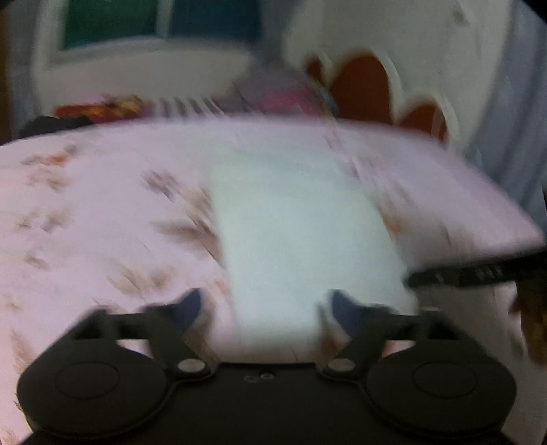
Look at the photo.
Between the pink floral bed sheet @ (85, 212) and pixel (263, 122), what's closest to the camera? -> The nearer one is the pink floral bed sheet @ (85, 212).
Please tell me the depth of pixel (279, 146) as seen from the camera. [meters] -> Estimated at 0.440 meters.
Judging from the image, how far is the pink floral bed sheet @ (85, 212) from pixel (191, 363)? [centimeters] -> Straight line: 25.1 centimeters.
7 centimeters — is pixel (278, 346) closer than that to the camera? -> No.
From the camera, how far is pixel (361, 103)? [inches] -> That's 50.1 inches.
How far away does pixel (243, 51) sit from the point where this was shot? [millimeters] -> Around 1524 millimeters.
